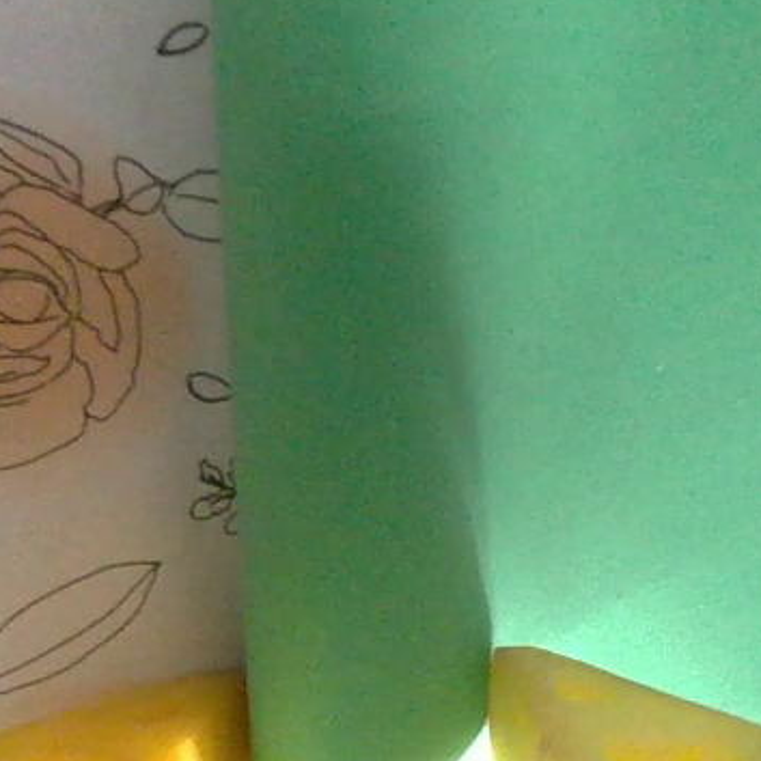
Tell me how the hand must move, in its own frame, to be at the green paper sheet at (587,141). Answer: 2.1 cm to the right / 5.8 cm up / 1.3 cm forward
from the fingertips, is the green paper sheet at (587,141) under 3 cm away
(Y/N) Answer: N
